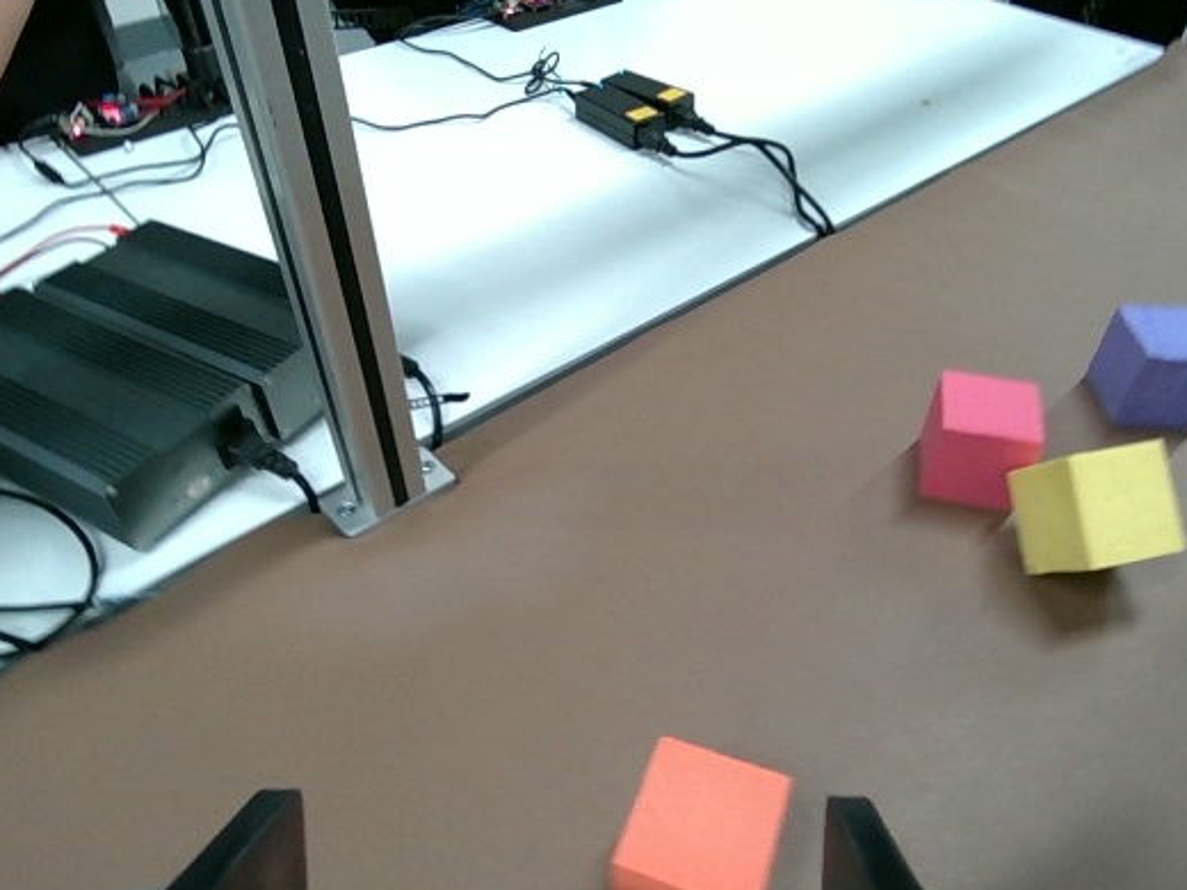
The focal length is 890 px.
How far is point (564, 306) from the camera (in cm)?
74.1
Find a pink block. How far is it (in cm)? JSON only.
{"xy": [987, 418], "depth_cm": 54.4}
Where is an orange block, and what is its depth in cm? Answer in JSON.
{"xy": [701, 829], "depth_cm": 36.6}
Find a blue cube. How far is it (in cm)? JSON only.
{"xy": [1153, 373], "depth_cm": 59.3}
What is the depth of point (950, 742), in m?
0.460
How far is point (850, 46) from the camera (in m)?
1.166
